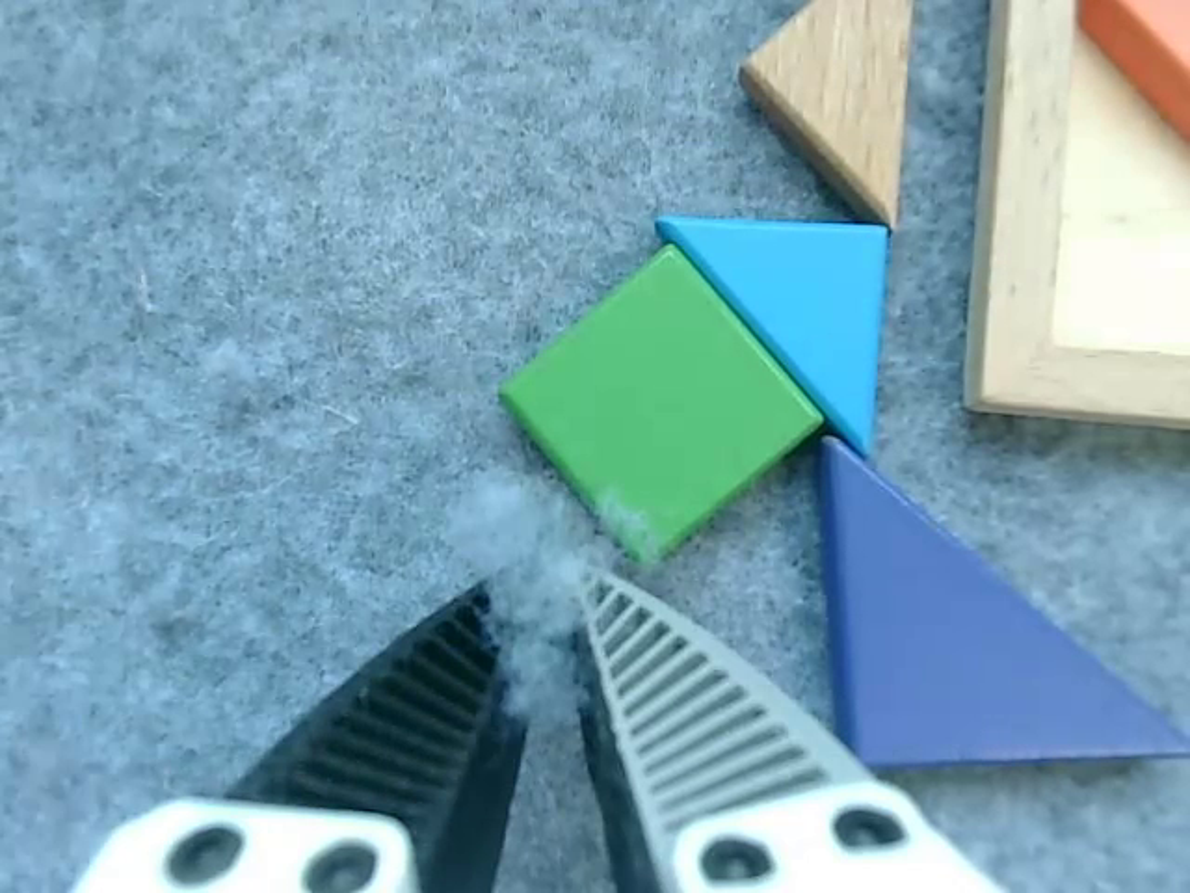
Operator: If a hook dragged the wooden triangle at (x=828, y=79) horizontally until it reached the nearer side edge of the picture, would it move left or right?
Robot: Right.
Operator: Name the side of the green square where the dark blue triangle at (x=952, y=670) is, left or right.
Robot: Right.
